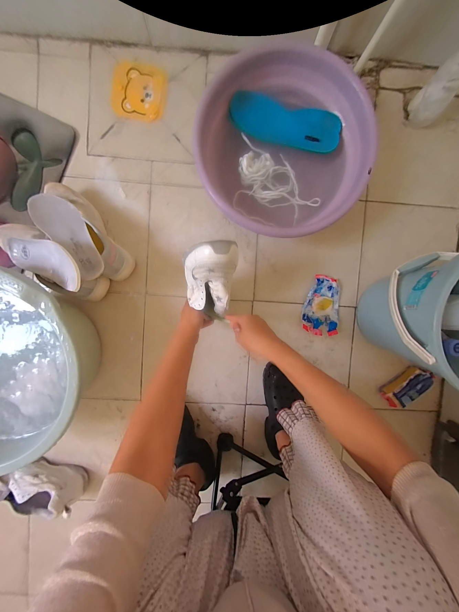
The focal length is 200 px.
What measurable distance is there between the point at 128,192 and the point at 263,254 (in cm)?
39.9

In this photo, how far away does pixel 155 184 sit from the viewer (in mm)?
540

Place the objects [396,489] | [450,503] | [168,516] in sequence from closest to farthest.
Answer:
[450,503] → [396,489] → [168,516]

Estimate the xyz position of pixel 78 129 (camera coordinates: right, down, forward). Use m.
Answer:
(-0.392, -0.458, 0.515)

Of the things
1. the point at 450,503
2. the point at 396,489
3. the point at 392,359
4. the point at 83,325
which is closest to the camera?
the point at 450,503

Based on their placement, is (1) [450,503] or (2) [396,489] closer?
(1) [450,503]

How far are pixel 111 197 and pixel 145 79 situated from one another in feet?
1.05

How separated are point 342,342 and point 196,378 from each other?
0.44m

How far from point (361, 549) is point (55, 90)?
1.01 meters

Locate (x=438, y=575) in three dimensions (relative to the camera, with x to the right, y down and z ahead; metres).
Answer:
(0.170, 0.219, 0.162)

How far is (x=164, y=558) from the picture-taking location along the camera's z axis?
0.25 m

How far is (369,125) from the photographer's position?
41.4 centimetres

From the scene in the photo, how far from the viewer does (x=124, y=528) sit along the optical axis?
19.0 centimetres

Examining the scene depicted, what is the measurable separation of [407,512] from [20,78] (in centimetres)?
110.4

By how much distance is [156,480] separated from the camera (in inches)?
9.62

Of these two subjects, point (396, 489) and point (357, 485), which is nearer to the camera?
point (396, 489)

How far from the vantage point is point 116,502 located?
0.21 m

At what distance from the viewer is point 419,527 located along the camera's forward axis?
0.619ft

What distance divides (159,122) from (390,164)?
66.7 cm

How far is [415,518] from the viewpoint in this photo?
19.6 centimetres

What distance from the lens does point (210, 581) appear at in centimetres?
26.7

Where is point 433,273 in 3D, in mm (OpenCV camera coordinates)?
(387, -61, 376)

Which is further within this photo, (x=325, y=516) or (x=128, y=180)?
(x=128, y=180)
